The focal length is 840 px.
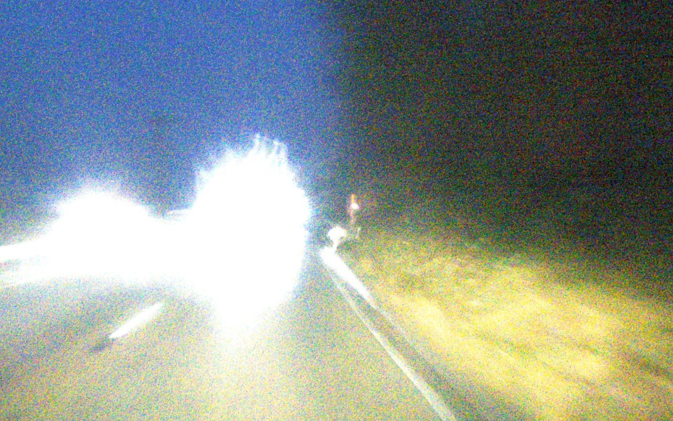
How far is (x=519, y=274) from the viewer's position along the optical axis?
11621 millimetres

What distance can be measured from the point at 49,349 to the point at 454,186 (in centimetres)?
1455

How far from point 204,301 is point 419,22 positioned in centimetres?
846

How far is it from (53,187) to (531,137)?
22078 mm

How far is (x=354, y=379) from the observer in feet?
26.6

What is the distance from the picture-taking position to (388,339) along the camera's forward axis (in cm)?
1075

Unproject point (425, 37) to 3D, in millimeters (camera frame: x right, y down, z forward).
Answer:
(2049, -3807, 19667)

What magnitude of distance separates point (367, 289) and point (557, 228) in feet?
19.5

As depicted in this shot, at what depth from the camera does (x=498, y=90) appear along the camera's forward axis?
55.8ft

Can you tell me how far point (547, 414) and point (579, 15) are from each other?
11.6 meters

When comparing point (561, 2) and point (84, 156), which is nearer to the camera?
point (561, 2)

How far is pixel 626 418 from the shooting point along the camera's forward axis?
19.3 ft

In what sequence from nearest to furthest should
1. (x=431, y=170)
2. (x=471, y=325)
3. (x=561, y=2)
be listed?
1. (x=471, y=325)
2. (x=561, y=2)
3. (x=431, y=170)

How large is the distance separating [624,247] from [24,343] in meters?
7.24

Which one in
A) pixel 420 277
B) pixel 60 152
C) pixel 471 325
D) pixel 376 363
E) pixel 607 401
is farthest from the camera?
pixel 60 152

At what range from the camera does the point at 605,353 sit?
7.60m

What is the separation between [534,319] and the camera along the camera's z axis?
32.1 feet

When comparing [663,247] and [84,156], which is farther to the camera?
[84,156]

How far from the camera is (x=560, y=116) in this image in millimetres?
14635

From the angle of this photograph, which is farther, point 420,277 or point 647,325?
point 420,277

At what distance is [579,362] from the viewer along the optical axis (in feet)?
25.6

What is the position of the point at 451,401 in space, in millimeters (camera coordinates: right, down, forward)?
(971, 1550, 7223)

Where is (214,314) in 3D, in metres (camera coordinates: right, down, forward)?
(-1.91, 1.55, 13.03)
